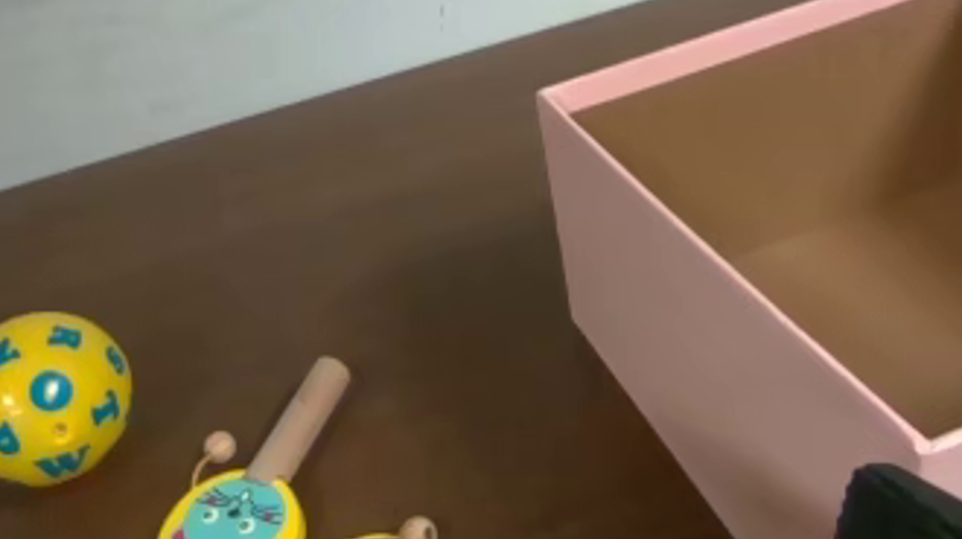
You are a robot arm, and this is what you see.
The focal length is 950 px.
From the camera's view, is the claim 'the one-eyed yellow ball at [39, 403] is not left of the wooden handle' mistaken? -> Yes.
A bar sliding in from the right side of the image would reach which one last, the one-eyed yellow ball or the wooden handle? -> The one-eyed yellow ball.
